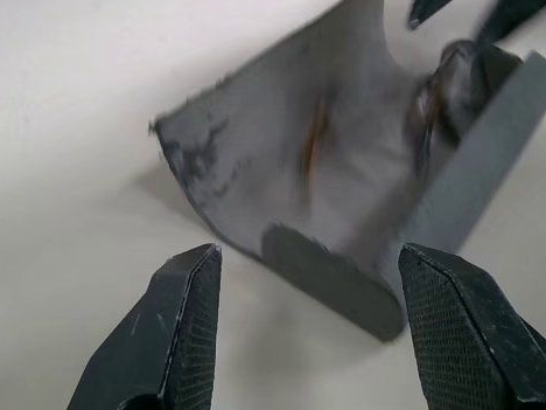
The spot at pixel (x=370, y=195) lies at roughly 19.2 cm from the camera.
The distance between the lens and the spot at pixel (x=439, y=317) is 8.1 cm.
The distance from the camera to the spot at pixel (x=426, y=196) minus the distance to the spot at pixel (x=163, y=345) comes out to 8.3 cm.
